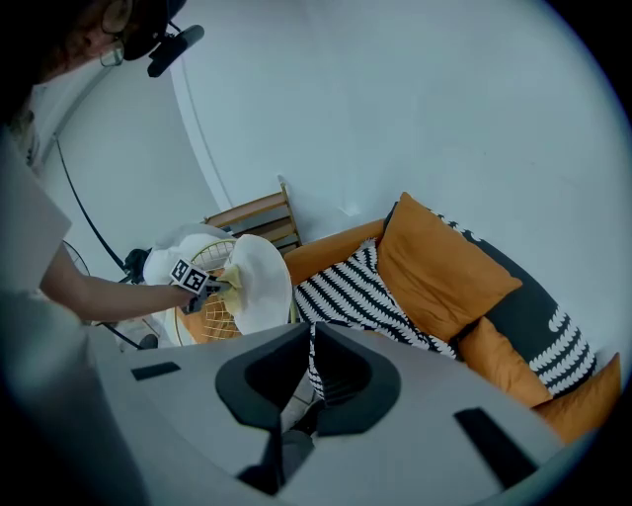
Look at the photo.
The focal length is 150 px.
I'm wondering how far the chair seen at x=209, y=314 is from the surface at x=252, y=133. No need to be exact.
about 1152 millimeters
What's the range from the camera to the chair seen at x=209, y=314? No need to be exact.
about 576 millimeters
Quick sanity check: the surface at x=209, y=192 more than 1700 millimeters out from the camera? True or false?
false
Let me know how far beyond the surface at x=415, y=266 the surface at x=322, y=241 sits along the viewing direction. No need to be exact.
about 248 millimeters
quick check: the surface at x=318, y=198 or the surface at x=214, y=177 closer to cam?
the surface at x=214, y=177
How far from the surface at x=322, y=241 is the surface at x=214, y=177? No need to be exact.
about 969 millimeters
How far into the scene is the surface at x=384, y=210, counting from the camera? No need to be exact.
about 894 millimeters
